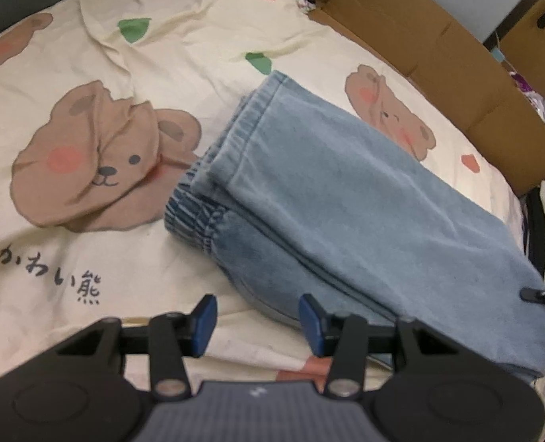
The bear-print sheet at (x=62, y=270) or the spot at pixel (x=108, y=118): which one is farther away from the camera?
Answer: spot at pixel (x=108, y=118)
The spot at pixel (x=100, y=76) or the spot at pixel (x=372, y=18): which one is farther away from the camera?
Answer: spot at pixel (x=372, y=18)
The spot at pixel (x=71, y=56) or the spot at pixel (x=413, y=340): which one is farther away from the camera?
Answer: spot at pixel (x=71, y=56)
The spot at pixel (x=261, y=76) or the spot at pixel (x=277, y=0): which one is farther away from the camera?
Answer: spot at pixel (x=277, y=0)
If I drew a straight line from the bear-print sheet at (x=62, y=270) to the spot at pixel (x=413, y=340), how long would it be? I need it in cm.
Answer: 22.4
